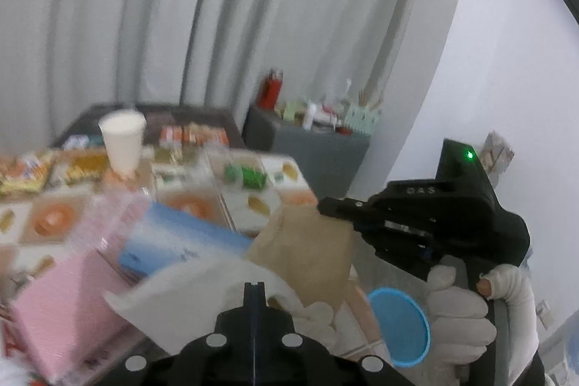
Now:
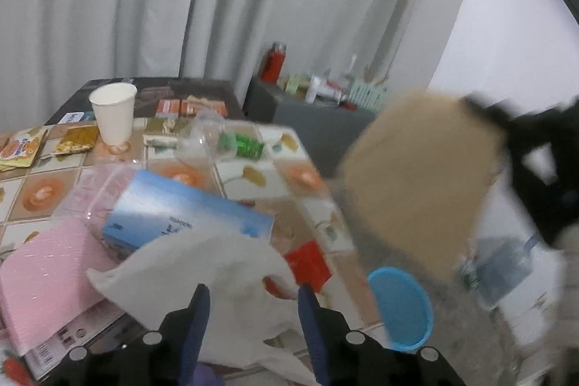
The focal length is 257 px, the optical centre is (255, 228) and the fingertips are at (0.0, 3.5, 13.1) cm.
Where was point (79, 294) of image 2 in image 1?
[101, 318]
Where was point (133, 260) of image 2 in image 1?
[147, 284]
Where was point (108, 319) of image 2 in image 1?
[130, 341]
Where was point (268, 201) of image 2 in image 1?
[272, 230]
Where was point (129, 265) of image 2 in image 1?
[145, 289]
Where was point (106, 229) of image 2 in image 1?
[122, 259]
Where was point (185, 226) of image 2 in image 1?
[196, 256]
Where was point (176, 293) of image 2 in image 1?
[189, 315]
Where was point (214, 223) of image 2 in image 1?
[222, 253]
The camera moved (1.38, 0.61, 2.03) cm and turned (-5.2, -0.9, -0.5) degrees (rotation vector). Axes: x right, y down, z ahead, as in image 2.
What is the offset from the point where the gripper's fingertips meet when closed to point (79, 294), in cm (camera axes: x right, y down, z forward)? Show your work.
In image 1: (101, 318)
Lens distortion: too large to triangulate
Depth by eye: about 15.7 cm
Right of the camera: about -13.4 cm
Down from the camera: about 5.0 cm
Offset = (right, down, depth) - fingertips = (-13.4, 5.0, 15.7) - (0.0, 3.5, 13.1) = (-13.4, 1.5, 2.6) cm
Is that point where the fingertips would close? no
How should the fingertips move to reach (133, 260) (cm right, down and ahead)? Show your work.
In image 1: (147, 284)
Lens distortion: too large to triangulate
Depth by eye: about 14.3 cm
Right of the camera: about -7.4 cm
Down from the camera: about 1.9 cm
Offset = (right, down, depth) - fingertips = (-7.4, 1.9, 14.3) - (0.0, 3.5, 13.1) = (-7.4, -1.6, 1.2) cm
Is that point where the fingertips would close? no
